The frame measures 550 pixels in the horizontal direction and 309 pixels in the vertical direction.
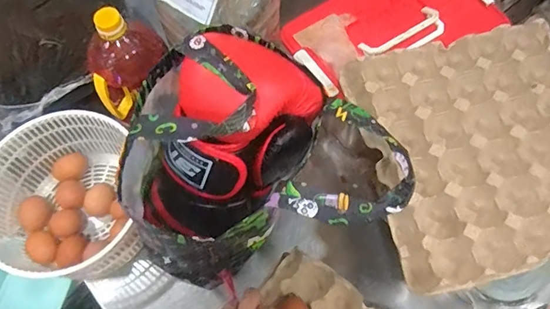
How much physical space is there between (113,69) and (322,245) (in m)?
0.403

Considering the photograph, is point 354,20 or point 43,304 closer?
point 354,20

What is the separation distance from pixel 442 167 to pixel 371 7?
0.282 m

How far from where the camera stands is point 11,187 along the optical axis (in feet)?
2.240

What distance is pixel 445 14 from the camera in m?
0.706

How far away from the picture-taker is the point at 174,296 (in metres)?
0.663

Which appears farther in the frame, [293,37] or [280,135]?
[293,37]

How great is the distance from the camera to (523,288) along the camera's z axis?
52.9cm

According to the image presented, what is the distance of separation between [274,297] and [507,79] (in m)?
0.418

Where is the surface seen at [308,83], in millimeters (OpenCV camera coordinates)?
(36, -75, 483)

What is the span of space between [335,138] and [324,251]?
0.599ft

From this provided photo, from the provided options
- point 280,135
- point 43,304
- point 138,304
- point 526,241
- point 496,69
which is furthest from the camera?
point 43,304

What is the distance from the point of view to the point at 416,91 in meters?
0.594

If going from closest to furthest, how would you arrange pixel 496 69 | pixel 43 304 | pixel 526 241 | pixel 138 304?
1. pixel 526 241
2. pixel 496 69
3. pixel 138 304
4. pixel 43 304

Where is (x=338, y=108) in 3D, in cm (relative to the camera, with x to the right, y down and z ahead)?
(6.5, -4.8, 47.1)

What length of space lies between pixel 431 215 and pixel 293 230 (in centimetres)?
23.3

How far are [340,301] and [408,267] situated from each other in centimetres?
14.0

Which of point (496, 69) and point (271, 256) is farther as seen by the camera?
point (271, 256)

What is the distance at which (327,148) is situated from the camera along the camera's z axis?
767mm

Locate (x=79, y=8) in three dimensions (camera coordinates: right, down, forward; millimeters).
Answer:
(-340, -254, 795)

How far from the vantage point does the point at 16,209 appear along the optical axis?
69.9 cm

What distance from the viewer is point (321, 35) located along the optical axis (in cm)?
69.1

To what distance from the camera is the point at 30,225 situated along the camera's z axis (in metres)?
0.706
